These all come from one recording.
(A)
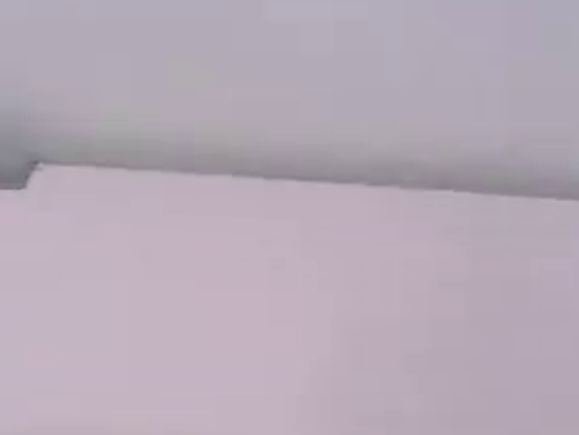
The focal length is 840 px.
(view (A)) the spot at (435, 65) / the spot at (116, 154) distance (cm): 20.3
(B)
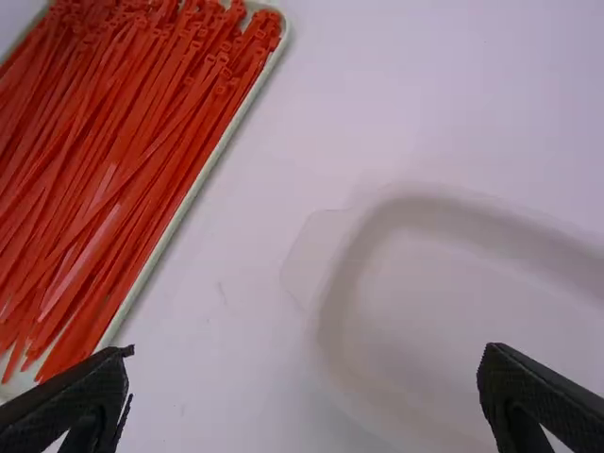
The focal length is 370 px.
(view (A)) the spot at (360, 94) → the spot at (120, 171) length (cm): 15.5
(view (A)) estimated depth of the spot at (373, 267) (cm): 46.9
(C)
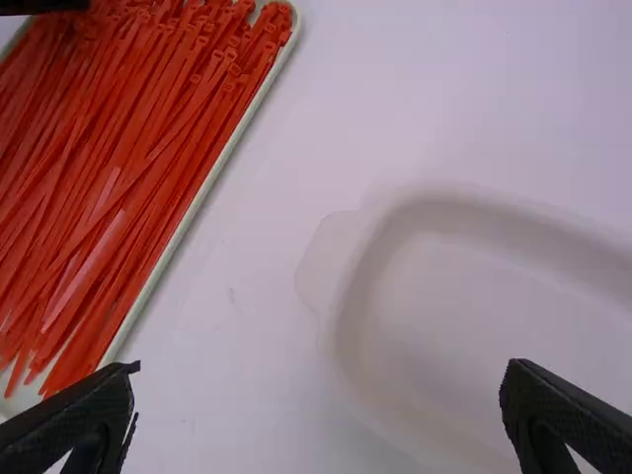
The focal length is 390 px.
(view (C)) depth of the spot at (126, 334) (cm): 26.4
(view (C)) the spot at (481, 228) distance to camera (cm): 23.8
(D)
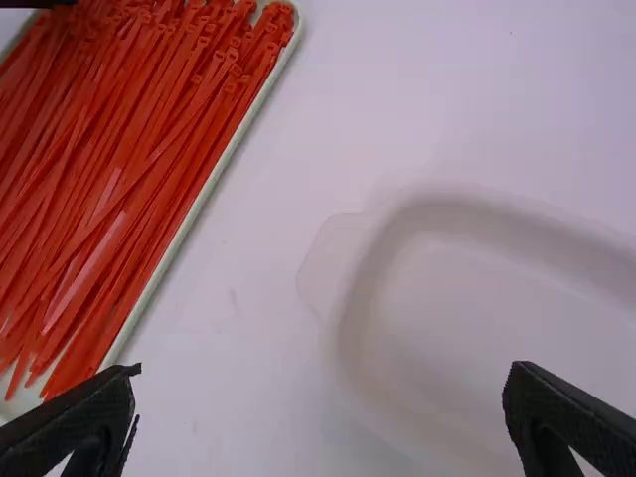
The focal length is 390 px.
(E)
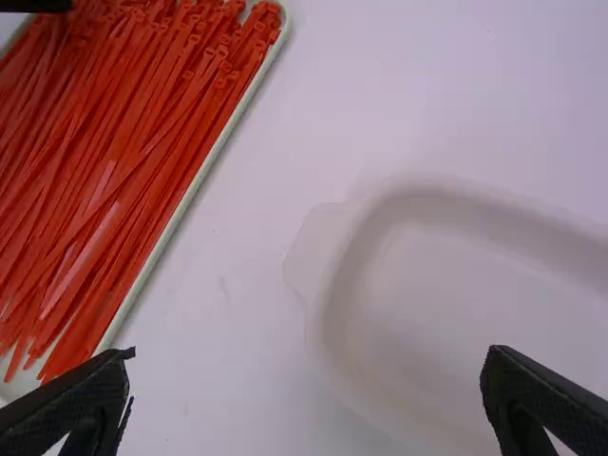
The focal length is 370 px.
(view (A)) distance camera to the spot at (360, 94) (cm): 52.0
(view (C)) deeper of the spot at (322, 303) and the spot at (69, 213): spot at (69, 213)
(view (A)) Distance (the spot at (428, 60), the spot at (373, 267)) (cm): 12.6
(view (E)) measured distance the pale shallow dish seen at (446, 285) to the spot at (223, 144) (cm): 19.6
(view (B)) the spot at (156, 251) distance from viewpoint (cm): 26.8
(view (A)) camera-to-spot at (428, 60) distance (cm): 50.7
